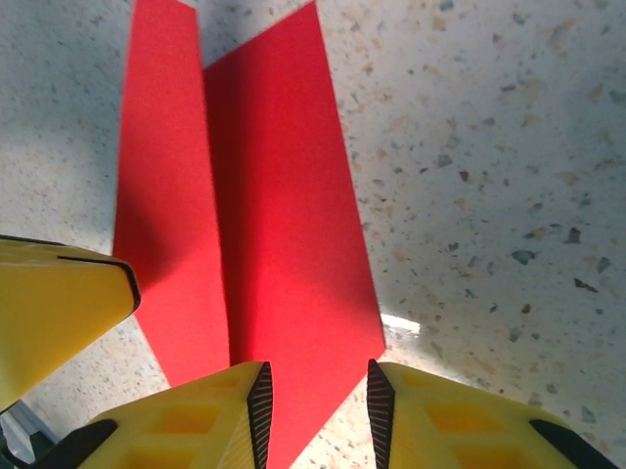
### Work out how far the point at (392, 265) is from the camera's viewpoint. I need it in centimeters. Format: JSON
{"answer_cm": 10.1}

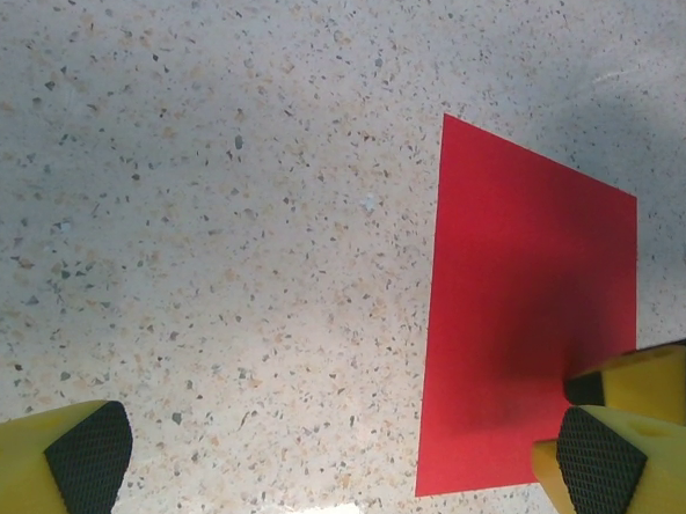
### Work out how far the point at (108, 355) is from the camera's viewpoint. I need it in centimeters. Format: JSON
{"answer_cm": 14.8}

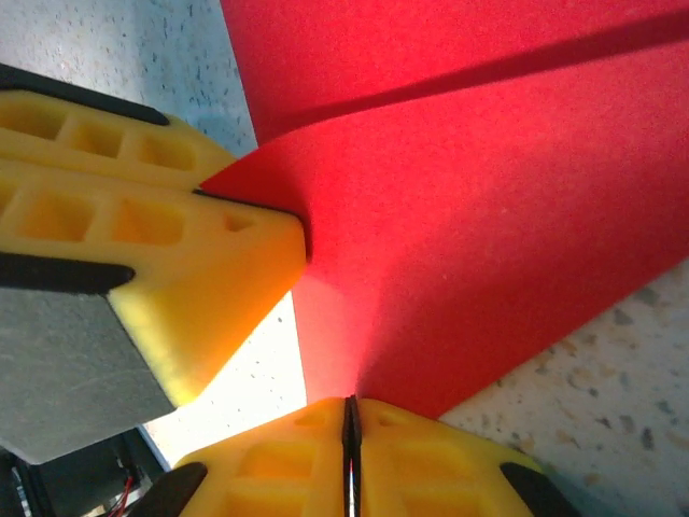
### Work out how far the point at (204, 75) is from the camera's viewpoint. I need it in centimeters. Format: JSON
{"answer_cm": 10.7}

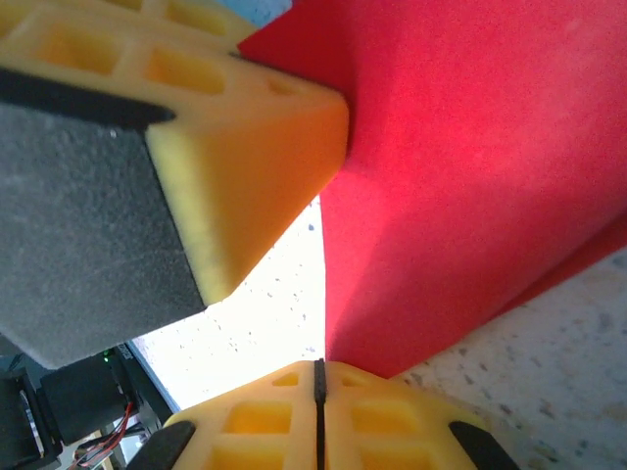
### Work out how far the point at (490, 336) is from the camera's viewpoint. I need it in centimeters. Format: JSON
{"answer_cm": 6.5}

